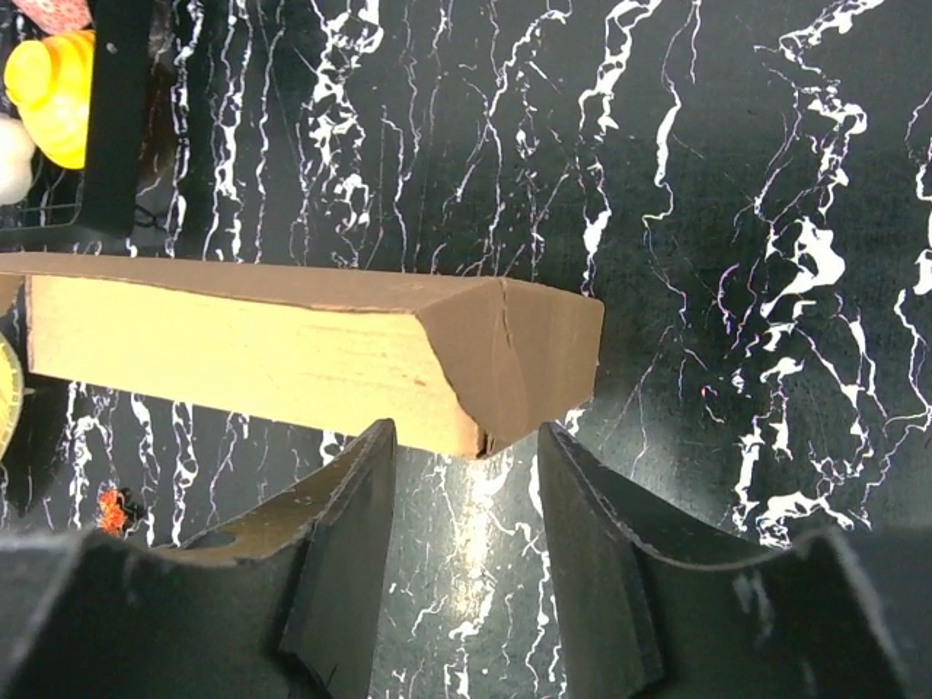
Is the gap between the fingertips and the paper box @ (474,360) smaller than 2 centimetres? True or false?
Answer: False
